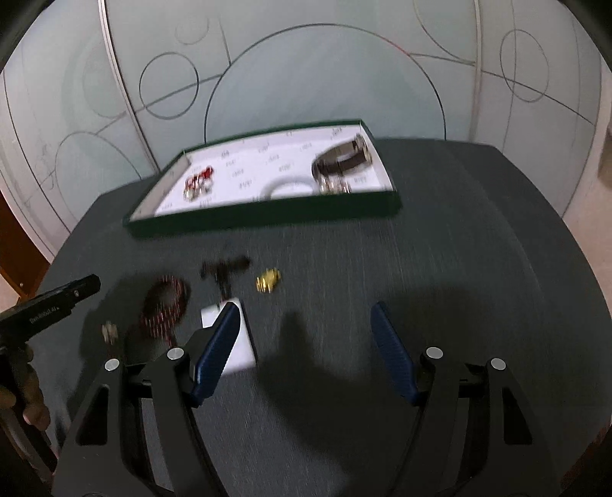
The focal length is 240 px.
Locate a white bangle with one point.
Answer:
(288, 187)

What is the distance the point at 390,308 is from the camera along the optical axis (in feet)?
0.524

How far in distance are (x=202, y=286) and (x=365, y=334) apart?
143 millimetres

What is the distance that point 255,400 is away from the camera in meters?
0.127

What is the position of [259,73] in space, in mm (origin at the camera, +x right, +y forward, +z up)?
(-83, 327, 306)

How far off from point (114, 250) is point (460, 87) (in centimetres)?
65.8

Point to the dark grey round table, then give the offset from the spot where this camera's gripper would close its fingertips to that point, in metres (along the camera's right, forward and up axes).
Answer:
[459,248], offset (0.139, 0.056, 0.035)

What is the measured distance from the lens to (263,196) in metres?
0.275

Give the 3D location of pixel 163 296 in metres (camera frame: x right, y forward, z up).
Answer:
(-0.138, 0.193, -0.047)

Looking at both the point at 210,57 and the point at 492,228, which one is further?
the point at 210,57

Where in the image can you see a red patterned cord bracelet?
[164, 302]

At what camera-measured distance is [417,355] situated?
74 millimetres

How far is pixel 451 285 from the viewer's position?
6.40 inches

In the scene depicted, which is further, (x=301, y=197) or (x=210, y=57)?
(x=210, y=57)

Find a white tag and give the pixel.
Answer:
(236, 344)

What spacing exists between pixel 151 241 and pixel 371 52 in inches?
17.70

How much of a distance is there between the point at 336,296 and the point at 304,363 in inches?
2.20

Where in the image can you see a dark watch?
[344,158]

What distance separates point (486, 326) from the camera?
13.2 cm

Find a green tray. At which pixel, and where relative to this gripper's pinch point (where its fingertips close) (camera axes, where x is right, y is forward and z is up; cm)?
(267, 220), offset (-4.0, 10.1, 6.3)

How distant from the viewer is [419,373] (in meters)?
0.064

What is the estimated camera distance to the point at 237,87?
0.347m

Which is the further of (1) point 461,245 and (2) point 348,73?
(2) point 348,73
